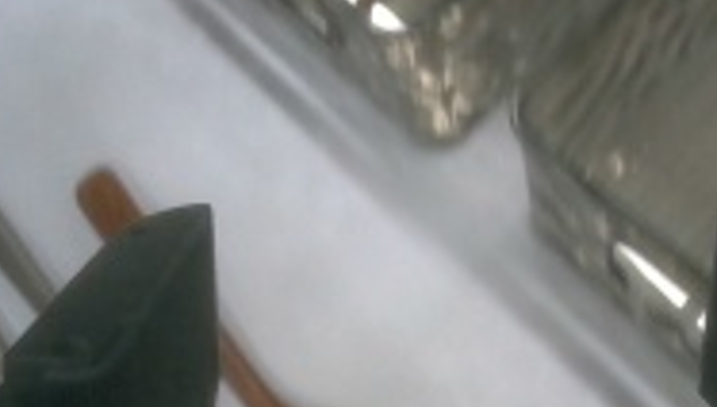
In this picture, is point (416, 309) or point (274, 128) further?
point (274, 128)

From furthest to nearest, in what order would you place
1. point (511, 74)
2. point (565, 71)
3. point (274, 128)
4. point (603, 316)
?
point (274, 128), point (511, 74), point (603, 316), point (565, 71)

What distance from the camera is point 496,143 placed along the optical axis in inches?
10.29

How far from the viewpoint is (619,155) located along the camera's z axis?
0.819 feet

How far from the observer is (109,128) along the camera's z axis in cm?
29.3

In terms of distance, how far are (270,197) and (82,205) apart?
0.213ft

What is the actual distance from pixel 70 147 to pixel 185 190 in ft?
0.157

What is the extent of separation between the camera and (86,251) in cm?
27.9

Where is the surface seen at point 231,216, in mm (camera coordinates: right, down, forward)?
(-41, 4, 273)

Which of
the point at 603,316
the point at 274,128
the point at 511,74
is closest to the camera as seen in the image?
the point at 603,316

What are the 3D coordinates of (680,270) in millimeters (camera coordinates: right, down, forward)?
(65, 13, 165)

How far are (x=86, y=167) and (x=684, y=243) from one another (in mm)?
197

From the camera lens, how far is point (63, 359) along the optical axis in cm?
6.9

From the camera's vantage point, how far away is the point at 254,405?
9.71 inches

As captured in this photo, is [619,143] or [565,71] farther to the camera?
[619,143]

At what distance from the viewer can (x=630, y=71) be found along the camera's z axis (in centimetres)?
23.0

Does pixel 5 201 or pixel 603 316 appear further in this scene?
pixel 5 201

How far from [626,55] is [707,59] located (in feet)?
0.170

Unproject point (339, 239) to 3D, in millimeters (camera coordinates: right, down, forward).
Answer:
(-6, 11, 262)

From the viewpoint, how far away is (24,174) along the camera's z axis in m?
0.294

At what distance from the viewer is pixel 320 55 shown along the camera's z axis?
0.929ft

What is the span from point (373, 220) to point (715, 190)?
10.2cm

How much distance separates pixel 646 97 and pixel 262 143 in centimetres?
12.3
